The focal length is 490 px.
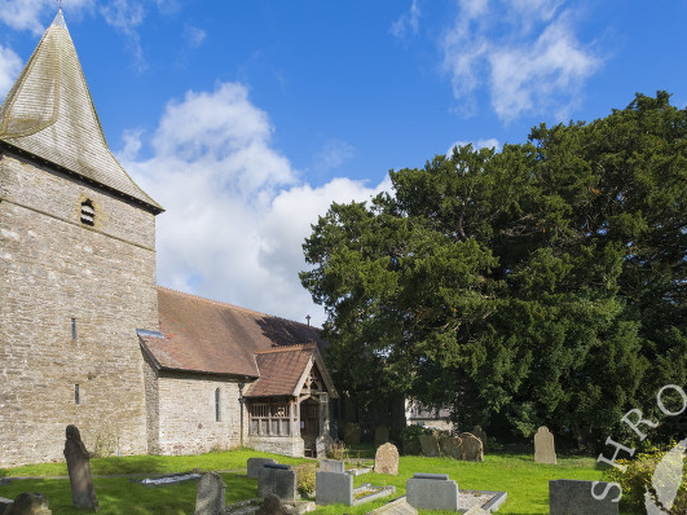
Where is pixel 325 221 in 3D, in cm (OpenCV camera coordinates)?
(-89, -174, 2500)

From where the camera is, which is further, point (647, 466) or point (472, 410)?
point (472, 410)

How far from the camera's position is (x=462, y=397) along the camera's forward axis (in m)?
22.5

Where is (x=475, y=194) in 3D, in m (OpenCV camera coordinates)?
(6.16, -2.86, 22.92)

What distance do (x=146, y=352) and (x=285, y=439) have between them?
7.23 metres

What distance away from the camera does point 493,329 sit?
2038 centimetres

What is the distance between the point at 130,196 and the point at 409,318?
531 inches

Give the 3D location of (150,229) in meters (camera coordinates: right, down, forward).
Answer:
(-8.74, -1.21, 22.50)

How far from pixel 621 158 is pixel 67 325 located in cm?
2257

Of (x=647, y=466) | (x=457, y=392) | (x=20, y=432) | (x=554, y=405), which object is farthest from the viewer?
(x=457, y=392)

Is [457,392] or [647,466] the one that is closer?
[647,466]

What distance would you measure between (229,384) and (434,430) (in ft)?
32.6

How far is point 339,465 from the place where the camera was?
13.5 meters

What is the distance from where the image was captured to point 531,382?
2007cm

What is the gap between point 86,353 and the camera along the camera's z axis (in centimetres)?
1837

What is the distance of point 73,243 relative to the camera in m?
19.1

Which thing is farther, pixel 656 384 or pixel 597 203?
pixel 597 203

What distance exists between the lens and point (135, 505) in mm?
10592

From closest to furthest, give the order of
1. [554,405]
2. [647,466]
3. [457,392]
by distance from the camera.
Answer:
[647,466]
[554,405]
[457,392]

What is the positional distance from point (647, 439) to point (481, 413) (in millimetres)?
6652

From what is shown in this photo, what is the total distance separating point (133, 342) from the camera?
20338 millimetres

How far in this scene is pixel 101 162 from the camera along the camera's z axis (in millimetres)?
21503

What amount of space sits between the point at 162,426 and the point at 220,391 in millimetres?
3303
